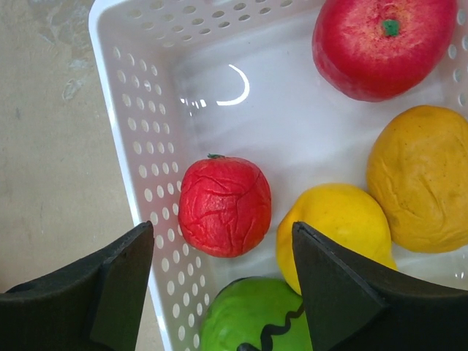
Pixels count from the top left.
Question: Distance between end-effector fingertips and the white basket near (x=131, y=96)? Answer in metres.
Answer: about 0.110m

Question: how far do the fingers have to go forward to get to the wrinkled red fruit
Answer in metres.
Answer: about 0.036m

